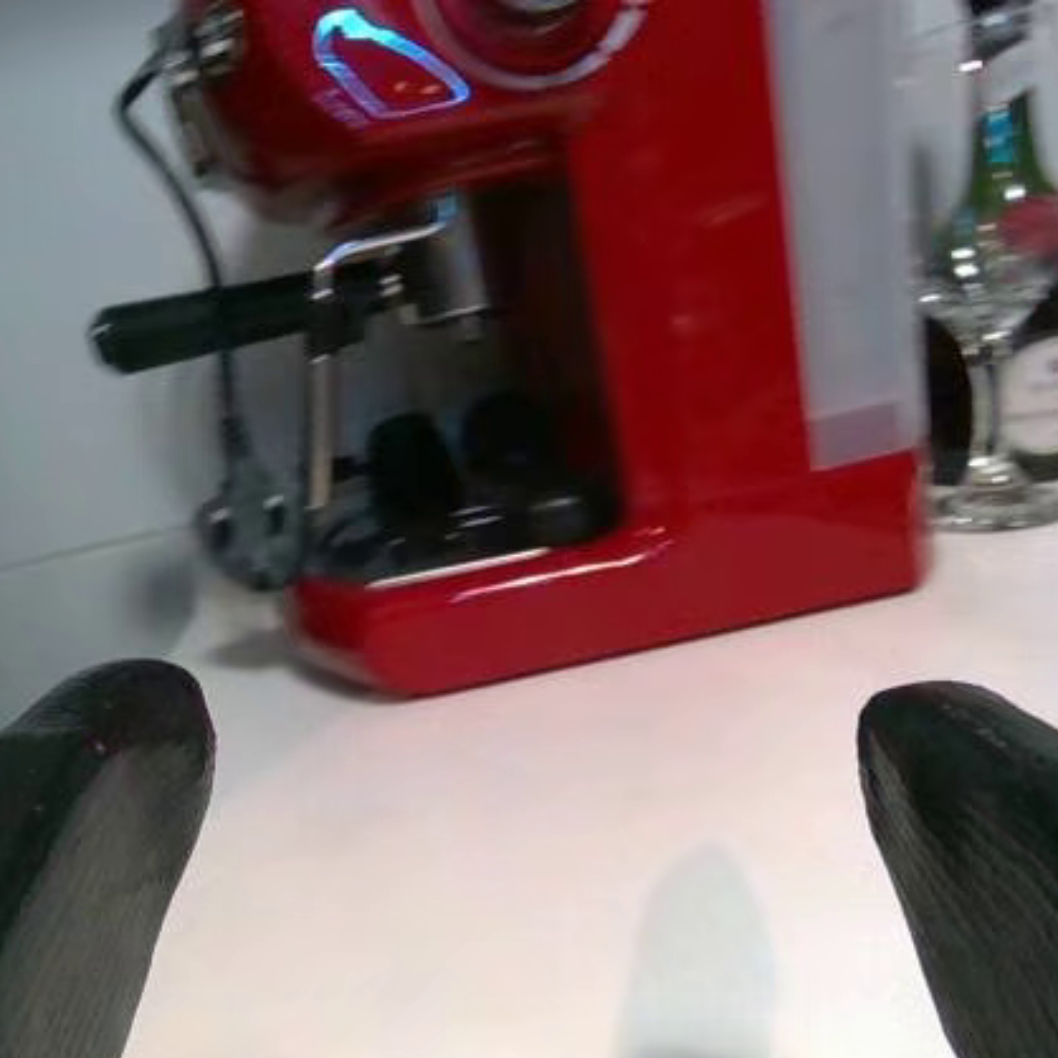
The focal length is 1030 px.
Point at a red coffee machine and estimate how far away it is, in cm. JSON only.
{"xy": [639, 201], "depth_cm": 33.8}
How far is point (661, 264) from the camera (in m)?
0.344
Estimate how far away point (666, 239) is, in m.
0.341
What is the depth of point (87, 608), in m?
0.605
